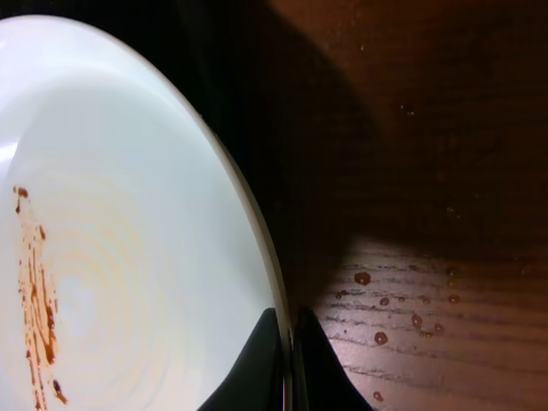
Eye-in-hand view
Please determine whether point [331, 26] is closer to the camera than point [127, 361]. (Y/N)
Y

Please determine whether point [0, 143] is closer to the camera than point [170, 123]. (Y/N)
N

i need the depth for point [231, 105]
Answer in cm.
12.3 centimetres

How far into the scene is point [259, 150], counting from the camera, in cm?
12.4 centimetres

